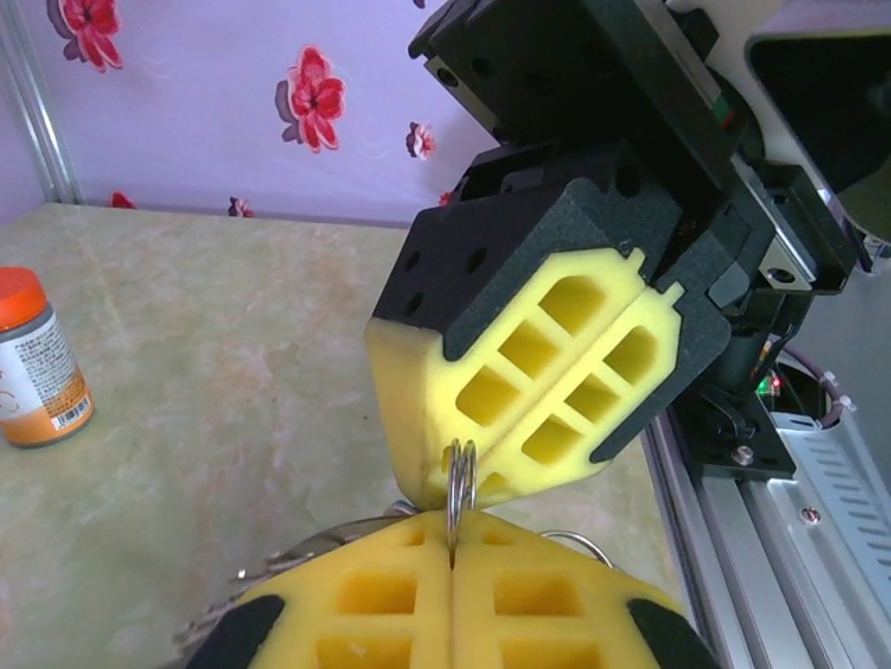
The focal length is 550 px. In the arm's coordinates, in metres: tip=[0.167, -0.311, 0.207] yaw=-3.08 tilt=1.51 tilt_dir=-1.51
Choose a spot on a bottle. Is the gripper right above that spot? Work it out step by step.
Bottle: at (45, 393)
Spot straight below the gripper: (451, 505)
Gap right in the picture: about -0.257 m
Gap up in the picture: about 0.201 m
Picture right, in the arm's axes = (cos(yaw), sin(yaw)) = (cos(-3.08), sin(-3.08)) = (-0.998, -0.062)
Picture up, in the arm's axes = (-sin(yaw), cos(yaw)) = (0.062, -0.998)
Move = gap right * picture right + gap up * picture up = -0.257 * (-0.998, -0.062) + 0.201 * (0.062, -0.998) = (0.269, -0.185) m
Goal = tip + move = (0.167, -0.311) + (0.269, -0.185) = (0.436, -0.496) m
Distance to move = sqrt(0.269^2 + (-0.185)^2) = 0.326 m
Lined up (within 0.02 m)? 0.326 >= 0.02, so no
